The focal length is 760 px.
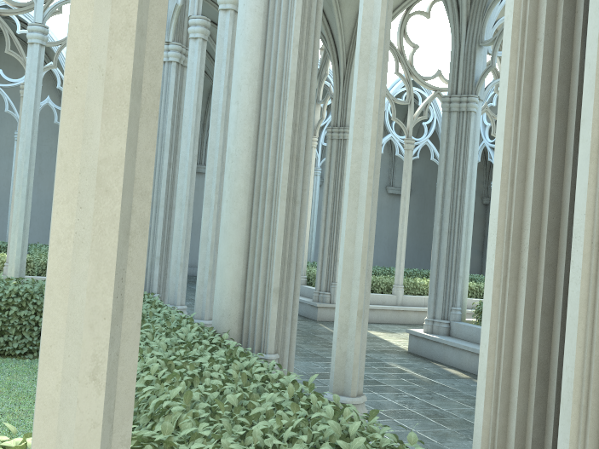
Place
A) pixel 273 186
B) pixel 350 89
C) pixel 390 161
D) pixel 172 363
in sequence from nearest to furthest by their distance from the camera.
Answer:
pixel 172 363
pixel 273 186
pixel 350 89
pixel 390 161

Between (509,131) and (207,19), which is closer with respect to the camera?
(509,131)

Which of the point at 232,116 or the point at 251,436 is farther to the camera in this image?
the point at 232,116

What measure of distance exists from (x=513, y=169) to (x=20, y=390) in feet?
18.8

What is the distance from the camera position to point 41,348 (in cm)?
160

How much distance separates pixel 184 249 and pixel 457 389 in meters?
3.64

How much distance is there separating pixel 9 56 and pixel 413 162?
51.5ft

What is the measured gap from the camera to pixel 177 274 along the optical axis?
851 centimetres

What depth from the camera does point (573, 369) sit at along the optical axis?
211 centimetres

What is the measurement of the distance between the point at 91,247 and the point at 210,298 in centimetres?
584

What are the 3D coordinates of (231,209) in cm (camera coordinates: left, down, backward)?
(51, -11, -565)

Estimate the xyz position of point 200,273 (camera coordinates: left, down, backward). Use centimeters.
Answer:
(95, 48, -734)

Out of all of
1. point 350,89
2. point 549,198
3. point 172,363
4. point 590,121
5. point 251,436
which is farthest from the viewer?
point 350,89

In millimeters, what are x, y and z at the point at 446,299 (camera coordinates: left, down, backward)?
(-2261, 1156, -11577)

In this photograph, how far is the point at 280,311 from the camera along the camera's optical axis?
5.61 m

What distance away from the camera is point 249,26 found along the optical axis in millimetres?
5669

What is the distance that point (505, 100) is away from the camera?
2.50 metres

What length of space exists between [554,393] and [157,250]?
787cm

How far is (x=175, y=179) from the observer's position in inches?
397

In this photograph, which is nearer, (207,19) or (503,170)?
(503,170)

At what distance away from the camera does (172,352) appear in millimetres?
4805

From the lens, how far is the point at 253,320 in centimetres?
559

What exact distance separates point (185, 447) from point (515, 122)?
1599 millimetres
